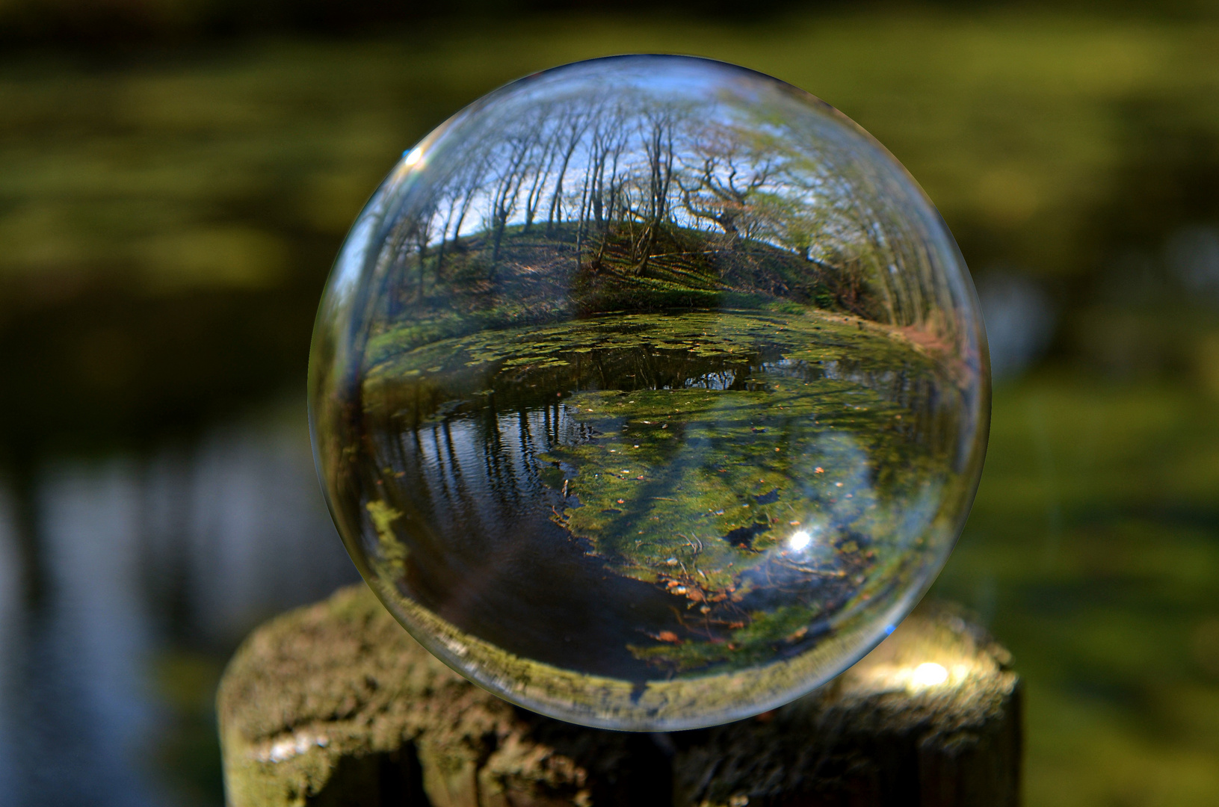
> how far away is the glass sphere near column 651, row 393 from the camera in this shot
Its depth is about 7.0 inches.
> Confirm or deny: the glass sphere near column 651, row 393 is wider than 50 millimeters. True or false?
True
